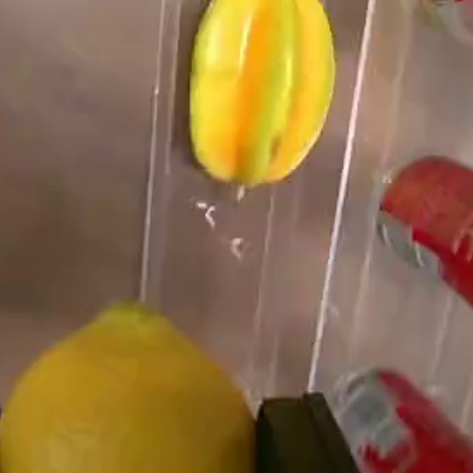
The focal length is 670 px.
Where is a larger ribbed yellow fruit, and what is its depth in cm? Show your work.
Pixel: (261, 73)
Endpoints: (192, 68), (333, 81)
Size in the image = sqrt((333 - 192)^2 + (81 - 68)^2) = 142 px
Actual size ≈ 6.9 cm
Depth = focal length * actual size / size in the image = 670 * 6.9 / 142 = 32.6 cm
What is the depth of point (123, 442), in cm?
12.1
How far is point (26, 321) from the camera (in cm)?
37.1
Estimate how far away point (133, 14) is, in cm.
33.5
